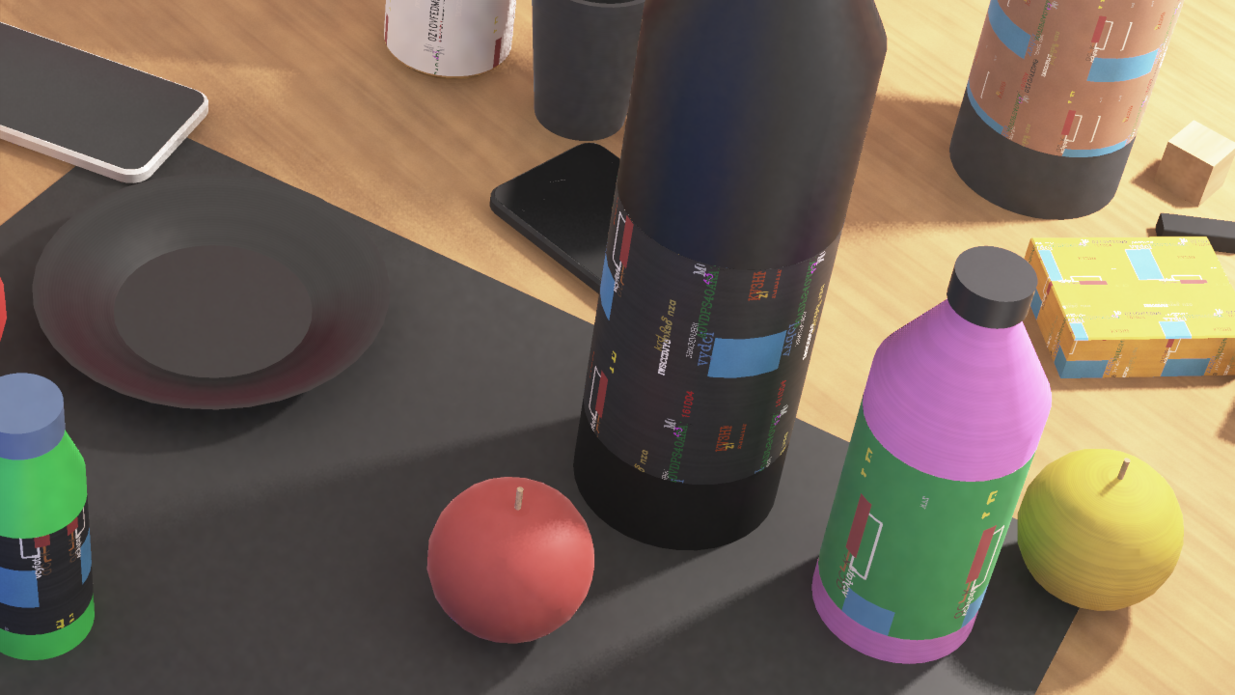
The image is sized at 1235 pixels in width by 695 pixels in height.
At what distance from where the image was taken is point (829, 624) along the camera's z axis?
0.898m

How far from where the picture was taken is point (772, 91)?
0.761 meters

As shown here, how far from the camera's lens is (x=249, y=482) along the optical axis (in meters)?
0.919

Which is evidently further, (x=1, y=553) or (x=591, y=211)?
(x=591, y=211)

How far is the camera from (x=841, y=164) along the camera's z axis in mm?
799

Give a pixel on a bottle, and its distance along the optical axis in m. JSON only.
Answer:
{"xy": [935, 467], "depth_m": 0.815}

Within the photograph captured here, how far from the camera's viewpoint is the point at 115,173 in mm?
1042

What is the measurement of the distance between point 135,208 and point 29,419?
0.256m

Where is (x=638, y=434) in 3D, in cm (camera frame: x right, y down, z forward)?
(0.8, 3.5, 88.3)

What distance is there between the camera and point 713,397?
0.859 m

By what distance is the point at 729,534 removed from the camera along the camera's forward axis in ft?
3.022

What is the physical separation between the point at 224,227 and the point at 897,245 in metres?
0.322

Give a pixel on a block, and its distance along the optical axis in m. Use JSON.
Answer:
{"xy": [1195, 163], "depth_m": 1.122}

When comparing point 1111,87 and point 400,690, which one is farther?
point 1111,87

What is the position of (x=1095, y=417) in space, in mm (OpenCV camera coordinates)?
(217, 32, 1011)

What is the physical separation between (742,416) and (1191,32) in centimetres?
51.2

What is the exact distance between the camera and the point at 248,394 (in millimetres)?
934

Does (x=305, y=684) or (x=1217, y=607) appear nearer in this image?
(x=305, y=684)

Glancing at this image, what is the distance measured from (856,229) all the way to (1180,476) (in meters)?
0.202
